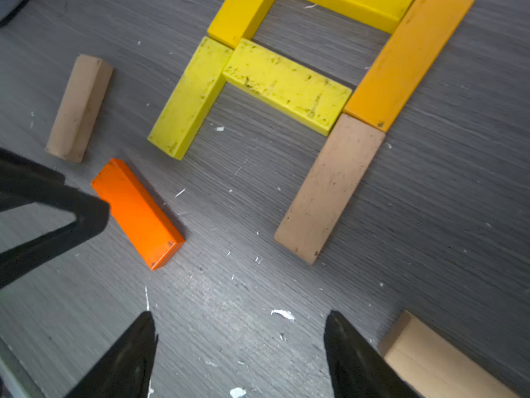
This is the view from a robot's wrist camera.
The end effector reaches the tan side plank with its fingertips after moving 5 centimeters to the right, 1 centimeter up and 8 centimeters forward.
